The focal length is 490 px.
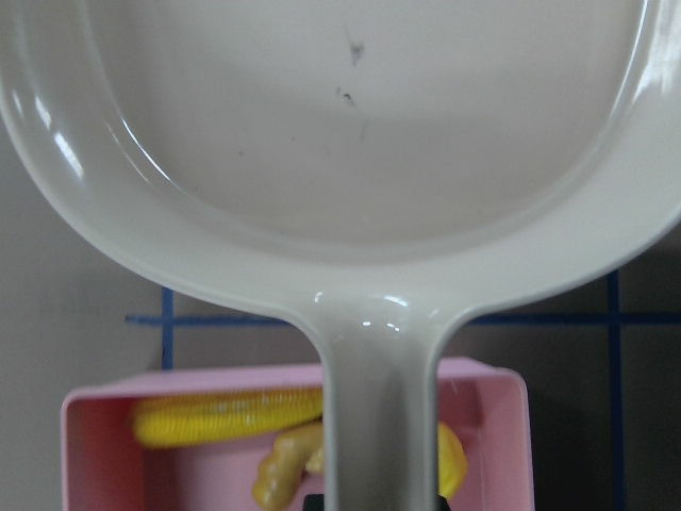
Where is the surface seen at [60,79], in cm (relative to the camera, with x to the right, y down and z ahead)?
(-9.8, -6.3, 17.2)

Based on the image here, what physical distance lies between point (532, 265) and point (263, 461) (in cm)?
34.8

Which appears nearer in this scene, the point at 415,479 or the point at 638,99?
the point at 415,479

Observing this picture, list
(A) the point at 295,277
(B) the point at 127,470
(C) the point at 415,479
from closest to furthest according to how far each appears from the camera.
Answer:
(C) the point at 415,479
(A) the point at 295,277
(B) the point at 127,470

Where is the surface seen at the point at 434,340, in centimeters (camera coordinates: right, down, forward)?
(2.7, 2.3, 14.1)

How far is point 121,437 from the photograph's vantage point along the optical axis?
41.0cm

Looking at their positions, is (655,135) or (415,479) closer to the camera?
(415,479)

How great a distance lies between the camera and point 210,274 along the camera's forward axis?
0.508 feet

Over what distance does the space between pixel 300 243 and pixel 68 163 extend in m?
0.08

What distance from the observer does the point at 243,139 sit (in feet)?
0.59

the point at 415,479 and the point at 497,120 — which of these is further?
the point at 497,120

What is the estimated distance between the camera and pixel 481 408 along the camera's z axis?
429 mm

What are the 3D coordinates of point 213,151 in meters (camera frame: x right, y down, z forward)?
(-0.046, -0.039, 0.180)

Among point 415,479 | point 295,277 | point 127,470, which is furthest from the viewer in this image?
point 127,470

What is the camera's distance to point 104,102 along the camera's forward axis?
0.18 m

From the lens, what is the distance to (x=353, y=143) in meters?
0.18

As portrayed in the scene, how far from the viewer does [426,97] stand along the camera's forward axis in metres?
0.18

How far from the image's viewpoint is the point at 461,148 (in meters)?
0.18

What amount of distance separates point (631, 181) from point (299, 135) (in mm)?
113

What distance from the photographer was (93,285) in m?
0.45

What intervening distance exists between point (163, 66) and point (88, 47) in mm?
28

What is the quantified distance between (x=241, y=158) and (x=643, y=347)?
1.357ft
